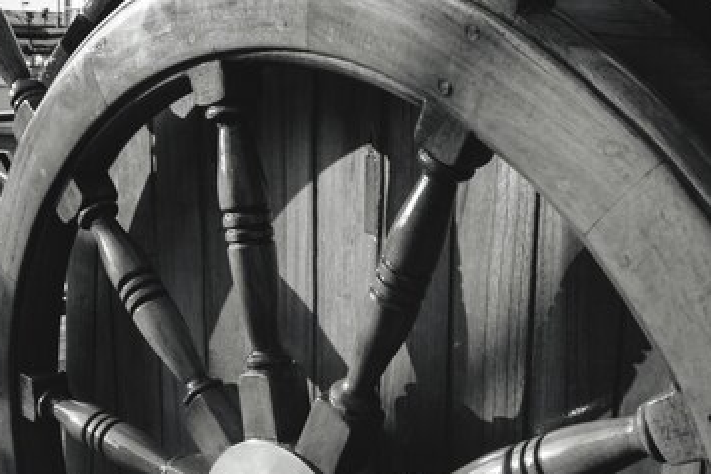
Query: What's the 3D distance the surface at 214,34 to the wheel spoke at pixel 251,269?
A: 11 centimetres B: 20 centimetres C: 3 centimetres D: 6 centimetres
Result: B
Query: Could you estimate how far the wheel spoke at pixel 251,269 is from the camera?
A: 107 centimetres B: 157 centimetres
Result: A
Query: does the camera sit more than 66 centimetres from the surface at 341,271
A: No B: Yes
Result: B
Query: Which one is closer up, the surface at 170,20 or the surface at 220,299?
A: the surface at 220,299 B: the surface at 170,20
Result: B
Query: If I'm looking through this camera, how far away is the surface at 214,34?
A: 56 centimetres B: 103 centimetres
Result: B
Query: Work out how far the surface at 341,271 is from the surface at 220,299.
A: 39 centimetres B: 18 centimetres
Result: B
